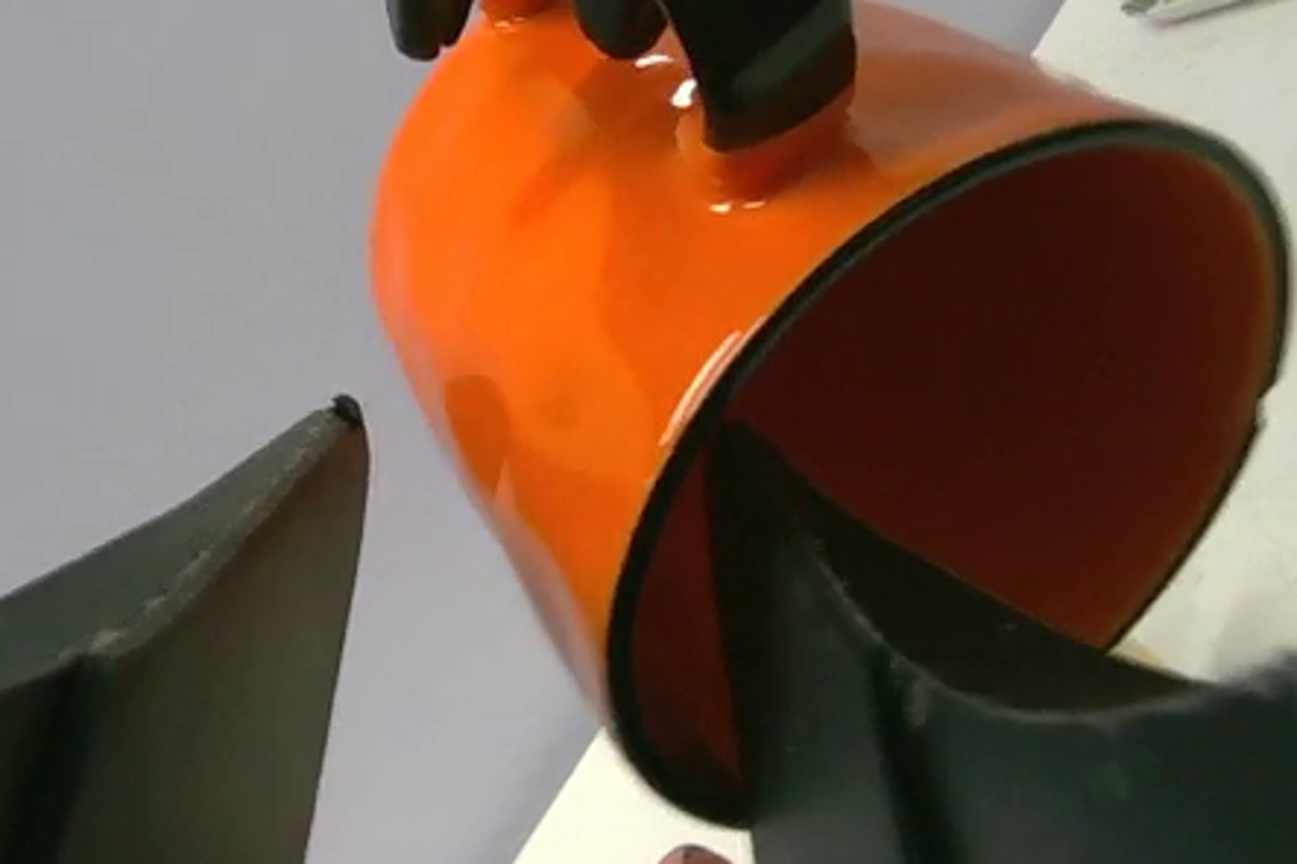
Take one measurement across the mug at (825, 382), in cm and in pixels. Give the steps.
Real size ≈ 11.3 cm
Edge pixels: (422, 87), (1141, 613)
Size in the image = √((1141 − 422)² + (613 − 87)²) = 891 px
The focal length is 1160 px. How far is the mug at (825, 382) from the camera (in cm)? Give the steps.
Depth = focal length × real size / size in the image = 1160 × 11.3 / 891 = 14.7 cm
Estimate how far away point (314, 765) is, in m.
0.123
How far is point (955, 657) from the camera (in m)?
0.073
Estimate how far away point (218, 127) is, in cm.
62.5
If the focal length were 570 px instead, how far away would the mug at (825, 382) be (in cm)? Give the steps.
Depth = focal length × real size / size in the image = 570 × 11.3 / 891 = 7.2 cm
